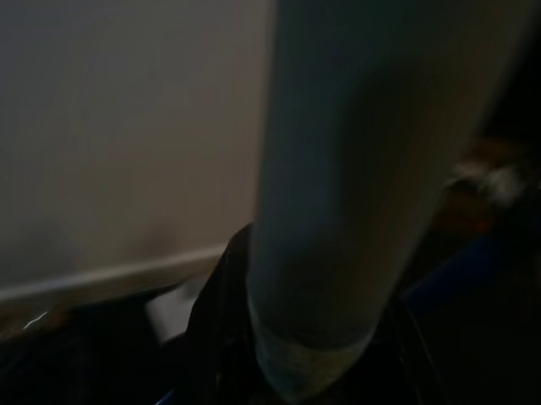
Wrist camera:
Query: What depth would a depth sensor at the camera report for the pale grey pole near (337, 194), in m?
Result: 0.050
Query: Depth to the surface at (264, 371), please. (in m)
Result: 0.065
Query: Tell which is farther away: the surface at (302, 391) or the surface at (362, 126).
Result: surface at (302, 391)
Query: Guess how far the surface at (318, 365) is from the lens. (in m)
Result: 0.063
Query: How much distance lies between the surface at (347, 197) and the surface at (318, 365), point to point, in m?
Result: 0.034
